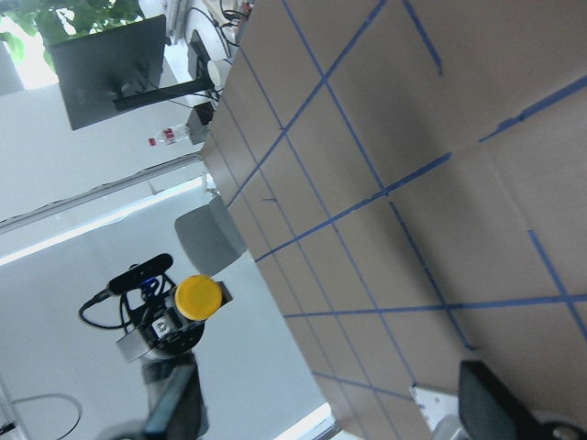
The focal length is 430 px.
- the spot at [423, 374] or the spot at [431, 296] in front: the spot at [431, 296]
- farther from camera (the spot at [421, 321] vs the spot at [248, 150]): the spot at [248, 150]
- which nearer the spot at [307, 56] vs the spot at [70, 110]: the spot at [307, 56]
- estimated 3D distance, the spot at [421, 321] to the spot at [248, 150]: 685 mm
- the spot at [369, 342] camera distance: 1096 mm
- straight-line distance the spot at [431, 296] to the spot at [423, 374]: 245 mm
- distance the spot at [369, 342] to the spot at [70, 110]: 1232 mm
